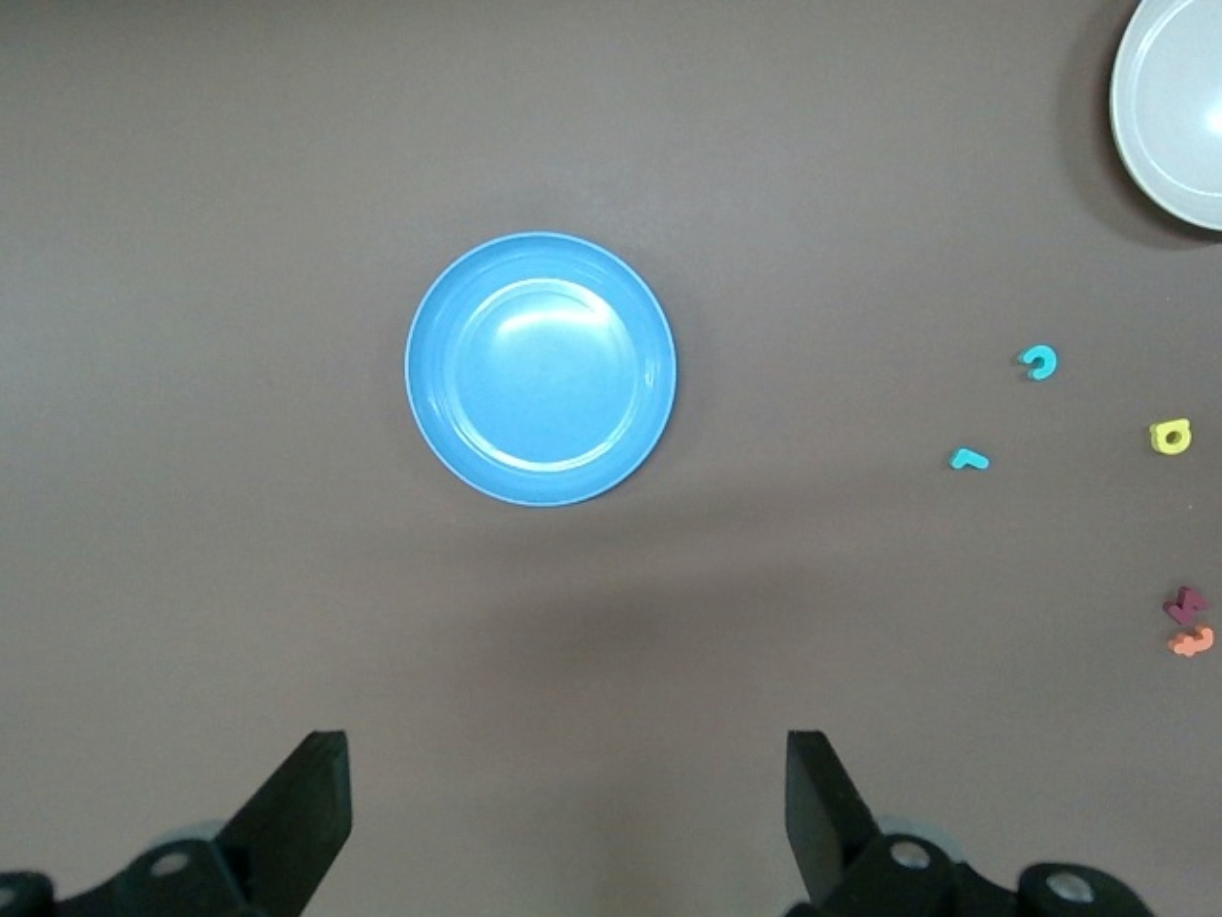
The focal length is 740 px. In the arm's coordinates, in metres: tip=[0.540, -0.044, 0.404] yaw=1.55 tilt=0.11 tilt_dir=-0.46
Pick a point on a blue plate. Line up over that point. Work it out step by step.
Blue plate: at (539, 369)
Where the gripper would land: (628, 451)
Gap right in the picture ≈ -0.066 m
Gap up in the picture ≈ 0.061 m
Picture right, in the arm's axes = (cos(yaw), sin(yaw)) = (cos(1.55), sin(1.55)) = (0.021, 1.000)
Picture up, in the arm's axes = (-sin(yaw), cos(yaw)) = (-1.000, 0.021)
Move = gap right * picture right + gap up * picture up = -0.066 * (0.021, 1.000) + 0.061 * (-1.000, 0.021) = (-0.062, -0.065) m
Goal = tip + move = (0.540, -0.044) + (-0.062, -0.065) = (0.478, -0.109) m
Length of the move = sqrt((-0.062)^2 + (-0.065)^2) = 0.090 m
Lined up to begin with (within 0.02 m)? 0.090 >= 0.02, so no
